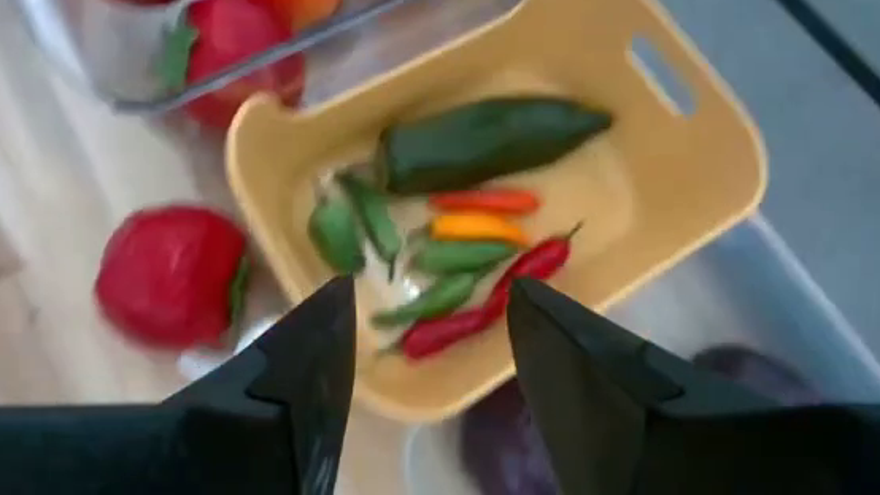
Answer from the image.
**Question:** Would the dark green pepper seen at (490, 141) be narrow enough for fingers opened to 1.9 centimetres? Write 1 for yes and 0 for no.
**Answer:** 0

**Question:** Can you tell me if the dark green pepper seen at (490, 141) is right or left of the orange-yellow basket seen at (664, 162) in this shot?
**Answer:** Left

